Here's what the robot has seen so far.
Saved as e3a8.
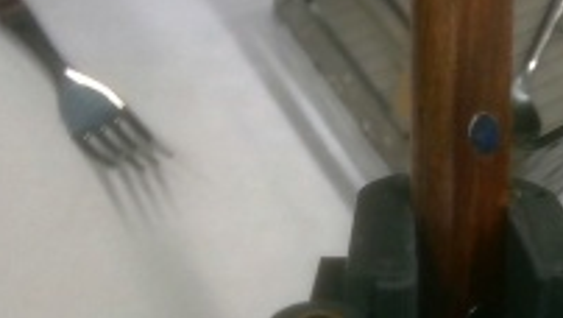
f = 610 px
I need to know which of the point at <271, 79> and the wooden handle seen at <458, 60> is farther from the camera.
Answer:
point at <271, 79>
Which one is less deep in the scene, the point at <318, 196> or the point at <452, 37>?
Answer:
point at <452, 37>
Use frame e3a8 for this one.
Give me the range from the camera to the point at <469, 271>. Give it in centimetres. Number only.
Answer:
7.3
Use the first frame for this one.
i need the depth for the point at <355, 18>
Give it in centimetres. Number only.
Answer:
22.4
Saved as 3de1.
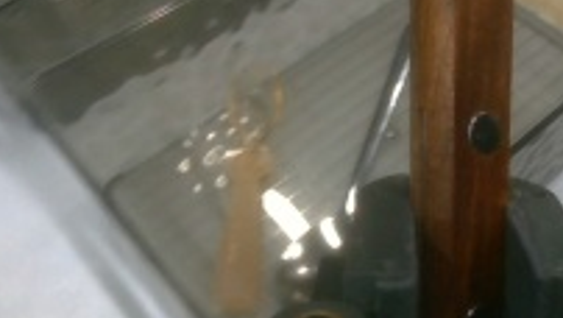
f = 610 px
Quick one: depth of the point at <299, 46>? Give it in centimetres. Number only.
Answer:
34.4
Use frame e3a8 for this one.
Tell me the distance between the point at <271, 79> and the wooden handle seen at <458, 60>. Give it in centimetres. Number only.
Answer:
20.8
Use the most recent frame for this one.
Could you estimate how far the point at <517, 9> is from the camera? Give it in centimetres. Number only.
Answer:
35.2
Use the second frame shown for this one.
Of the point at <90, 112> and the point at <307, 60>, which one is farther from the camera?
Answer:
point at <307, 60>
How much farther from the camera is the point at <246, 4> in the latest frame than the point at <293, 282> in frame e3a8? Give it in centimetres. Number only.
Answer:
8.0
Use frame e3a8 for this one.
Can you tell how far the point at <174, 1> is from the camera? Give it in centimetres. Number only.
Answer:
29.7
